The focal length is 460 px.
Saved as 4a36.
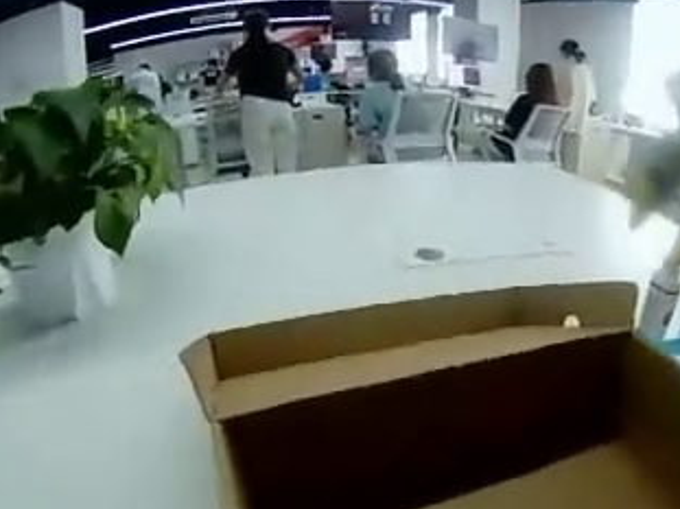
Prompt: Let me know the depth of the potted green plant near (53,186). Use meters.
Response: 0.42

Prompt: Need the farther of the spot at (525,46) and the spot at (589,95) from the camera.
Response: spot at (525,46)

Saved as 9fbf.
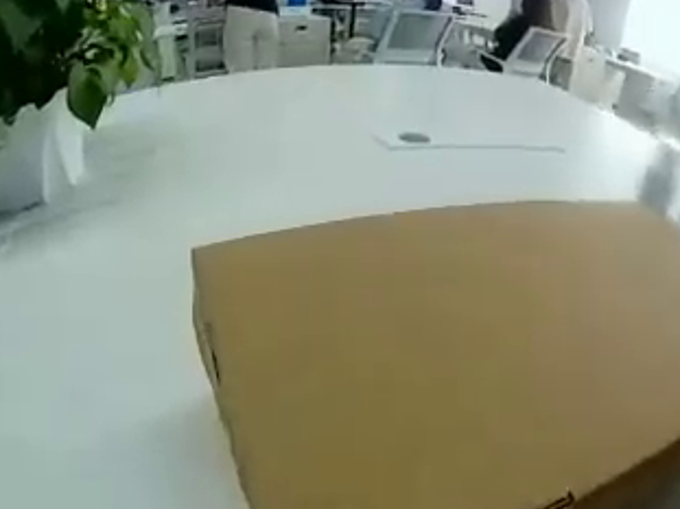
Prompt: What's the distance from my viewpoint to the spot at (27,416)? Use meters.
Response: 0.23

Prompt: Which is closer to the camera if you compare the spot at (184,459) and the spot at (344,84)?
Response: spot at (184,459)

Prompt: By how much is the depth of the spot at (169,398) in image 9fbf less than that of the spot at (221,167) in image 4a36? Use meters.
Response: 2.78

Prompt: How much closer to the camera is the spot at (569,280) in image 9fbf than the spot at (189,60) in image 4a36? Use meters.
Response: 5.72

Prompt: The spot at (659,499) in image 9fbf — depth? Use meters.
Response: 0.18

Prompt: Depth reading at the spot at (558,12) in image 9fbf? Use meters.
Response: 2.53

